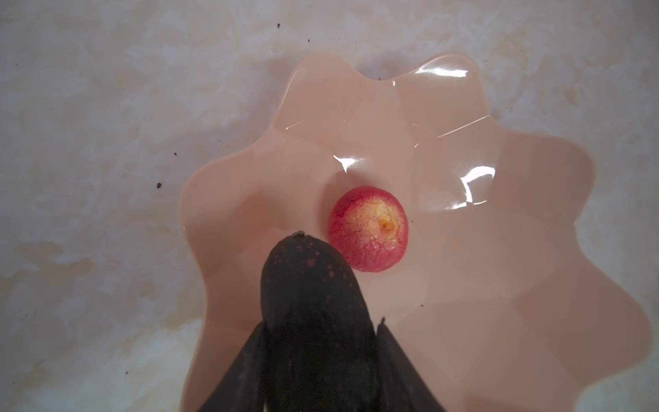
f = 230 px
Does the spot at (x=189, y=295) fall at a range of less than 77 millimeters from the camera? No.
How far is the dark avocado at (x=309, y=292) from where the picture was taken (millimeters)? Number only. 82
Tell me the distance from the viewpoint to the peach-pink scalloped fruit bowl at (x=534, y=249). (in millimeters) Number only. 156
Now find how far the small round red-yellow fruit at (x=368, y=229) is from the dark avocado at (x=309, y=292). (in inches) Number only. 2.5
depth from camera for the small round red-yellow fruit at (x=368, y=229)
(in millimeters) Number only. 136
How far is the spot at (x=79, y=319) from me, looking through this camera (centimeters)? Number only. 15.2
